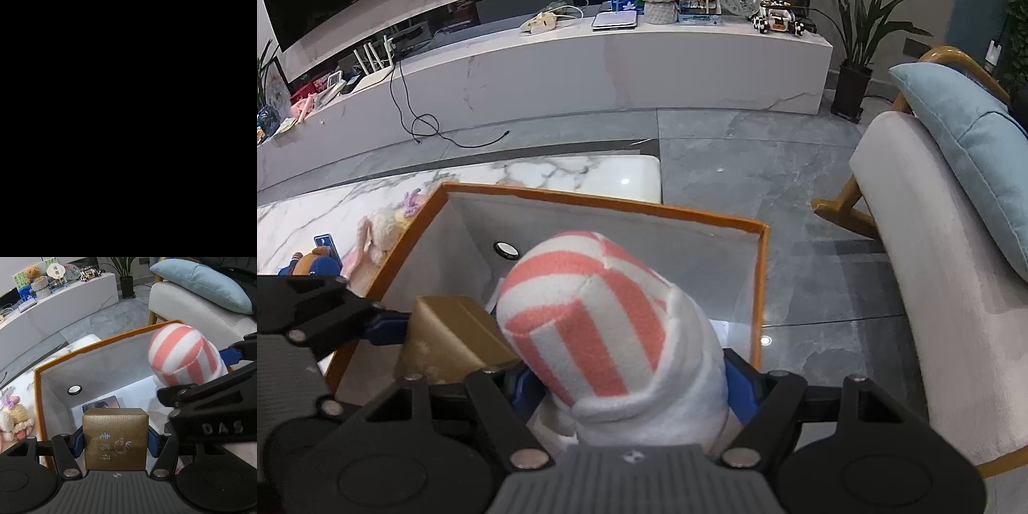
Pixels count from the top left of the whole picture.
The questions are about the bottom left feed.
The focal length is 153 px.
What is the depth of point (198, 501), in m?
0.04
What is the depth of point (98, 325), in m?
1.08
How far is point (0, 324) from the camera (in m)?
0.83
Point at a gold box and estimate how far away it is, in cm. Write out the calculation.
Pixel: (115, 437)
Endpoints: (84, 439), (148, 438)
Span in the image = √((148 − 84)² + (439 − 438)²) = 64 px
Physical span ≈ 5.2 cm
Distance from the camera = focal length × physical span / span in the image = 153 × 5.2 / 64 = 12.4 cm
